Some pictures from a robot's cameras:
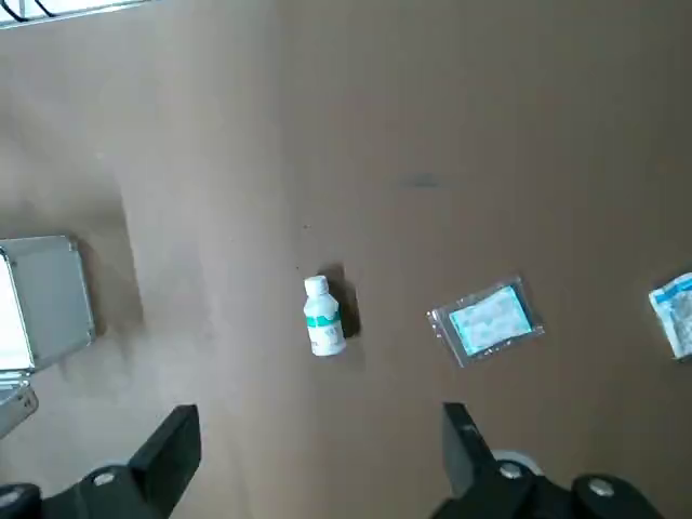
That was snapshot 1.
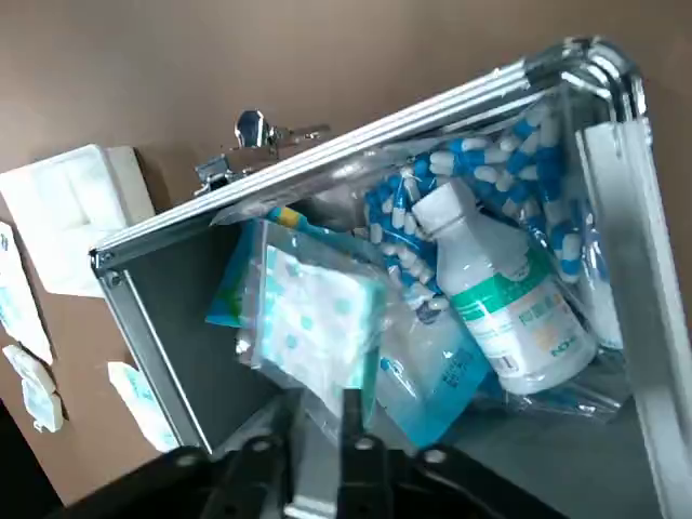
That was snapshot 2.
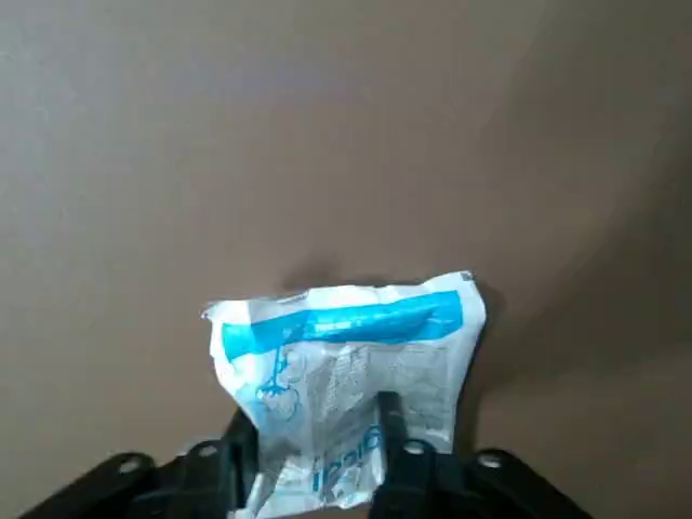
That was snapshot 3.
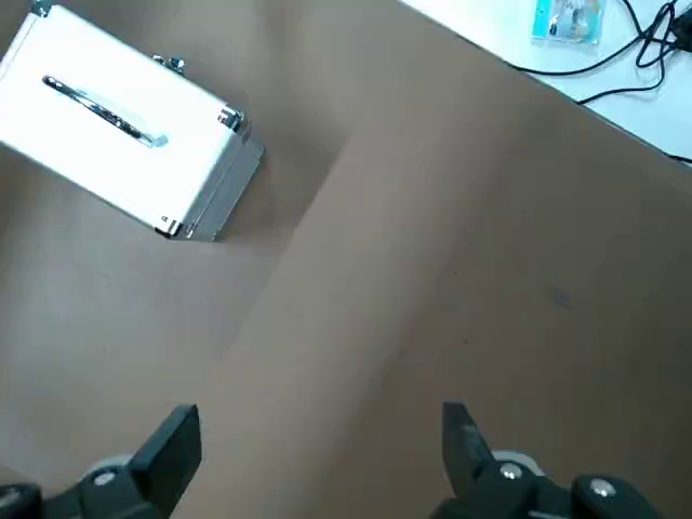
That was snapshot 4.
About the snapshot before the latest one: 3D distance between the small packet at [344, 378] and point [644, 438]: 14.8cm
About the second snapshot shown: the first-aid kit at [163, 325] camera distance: 24.6cm
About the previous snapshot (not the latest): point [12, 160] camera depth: 12.1cm
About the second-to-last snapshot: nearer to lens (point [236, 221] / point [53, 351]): point [236, 221]
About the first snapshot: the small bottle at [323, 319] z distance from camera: 53.0cm
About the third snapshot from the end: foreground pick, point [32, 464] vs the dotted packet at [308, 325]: the dotted packet at [308, 325]
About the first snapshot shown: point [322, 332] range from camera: 53.3cm
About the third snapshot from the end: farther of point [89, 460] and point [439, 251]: point [89, 460]
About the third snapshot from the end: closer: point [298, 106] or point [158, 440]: point [298, 106]
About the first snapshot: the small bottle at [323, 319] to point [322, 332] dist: 1.7cm
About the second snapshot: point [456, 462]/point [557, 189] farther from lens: point [557, 189]
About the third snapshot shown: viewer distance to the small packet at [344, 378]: 12.8cm
